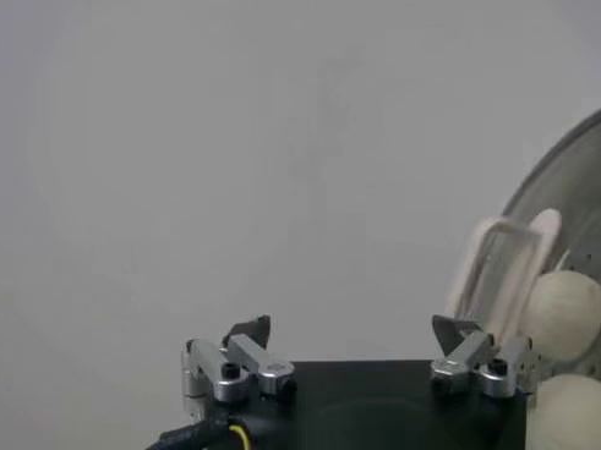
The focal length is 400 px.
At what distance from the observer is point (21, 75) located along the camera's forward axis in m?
0.587

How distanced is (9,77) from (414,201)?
0.592m

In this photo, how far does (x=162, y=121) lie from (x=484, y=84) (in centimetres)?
45.5

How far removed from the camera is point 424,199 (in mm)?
558

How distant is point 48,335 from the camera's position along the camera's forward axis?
1.988ft

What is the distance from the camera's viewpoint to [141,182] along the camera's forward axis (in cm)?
59.5

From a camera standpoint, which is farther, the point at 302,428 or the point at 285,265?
the point at 285,265

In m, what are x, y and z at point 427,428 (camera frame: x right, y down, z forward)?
(0.042, 0.068, 0.129)

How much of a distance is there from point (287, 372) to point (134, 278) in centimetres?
50.0

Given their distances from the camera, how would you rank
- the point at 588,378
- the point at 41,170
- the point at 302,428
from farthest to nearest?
the point at 41,170, the point at 588,378, the point at 302,428

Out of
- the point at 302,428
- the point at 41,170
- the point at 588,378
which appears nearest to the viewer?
the point at 302,428

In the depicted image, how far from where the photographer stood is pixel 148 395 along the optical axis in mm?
592

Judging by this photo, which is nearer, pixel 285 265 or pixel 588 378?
pixel 588 378

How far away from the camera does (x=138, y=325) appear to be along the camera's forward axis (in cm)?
59.6

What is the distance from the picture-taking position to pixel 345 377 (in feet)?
0.543

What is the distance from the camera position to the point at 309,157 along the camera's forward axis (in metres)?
0.559

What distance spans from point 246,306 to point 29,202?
1.145ft

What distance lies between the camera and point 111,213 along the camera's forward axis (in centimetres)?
59.9

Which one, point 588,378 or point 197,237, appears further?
point 197,237

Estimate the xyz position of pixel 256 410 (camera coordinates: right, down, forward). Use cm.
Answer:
(-1.6, 6.7, 14.7)

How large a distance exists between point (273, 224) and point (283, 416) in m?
0.435

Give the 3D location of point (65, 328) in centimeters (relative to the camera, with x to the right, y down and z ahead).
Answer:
(-34.0, 15.0, 60.5)

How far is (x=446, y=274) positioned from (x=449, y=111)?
22.7 cm
